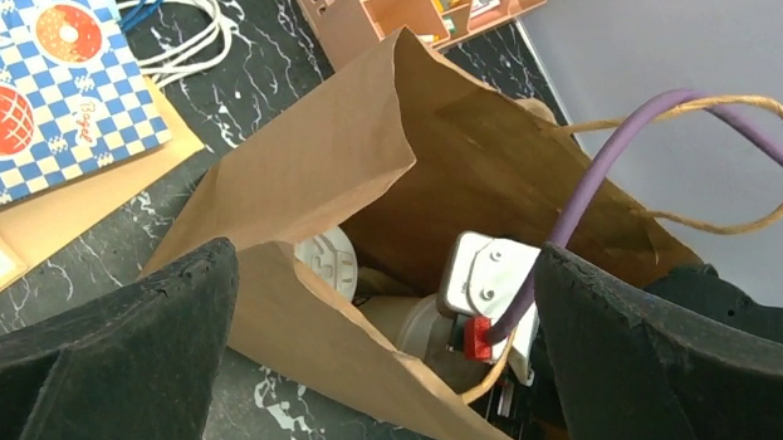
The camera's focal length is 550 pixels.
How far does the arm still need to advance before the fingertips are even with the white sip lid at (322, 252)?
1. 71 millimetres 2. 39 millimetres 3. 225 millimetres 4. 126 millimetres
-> 4.
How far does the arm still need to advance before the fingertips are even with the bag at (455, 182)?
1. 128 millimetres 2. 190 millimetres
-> 1.
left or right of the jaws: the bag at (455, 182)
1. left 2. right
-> 2.
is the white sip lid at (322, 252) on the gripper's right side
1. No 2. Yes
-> 1.
